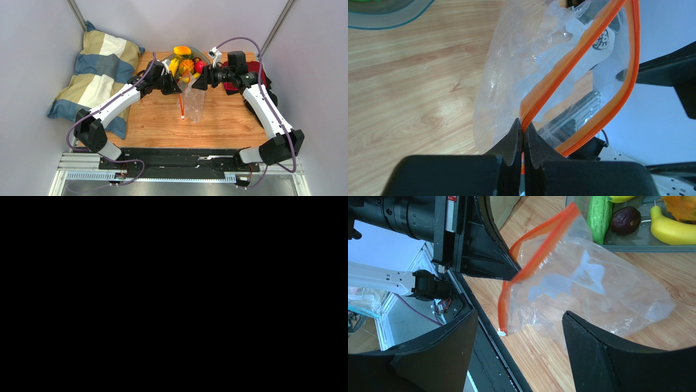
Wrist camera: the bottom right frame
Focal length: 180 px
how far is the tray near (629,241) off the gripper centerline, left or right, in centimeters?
right by 22.5
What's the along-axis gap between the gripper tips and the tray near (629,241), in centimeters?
22.7
